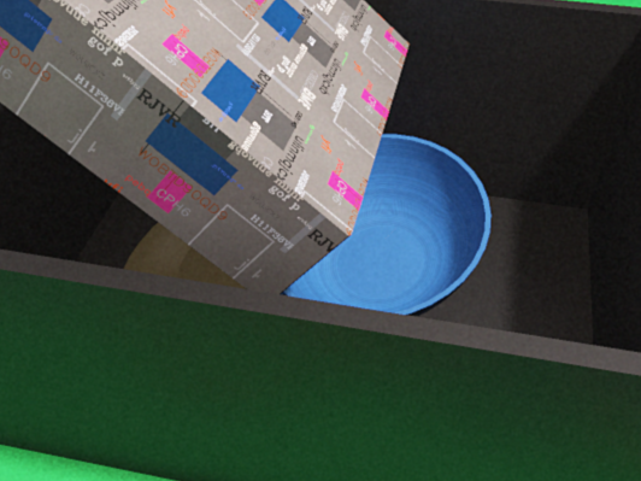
measured depth of the spot at pixel 424,362:
292 mm.
measured depth of the spot at pixel 562,288:
520 mm.
the spot at pixel 164,180 depth estimate:
308 mm.
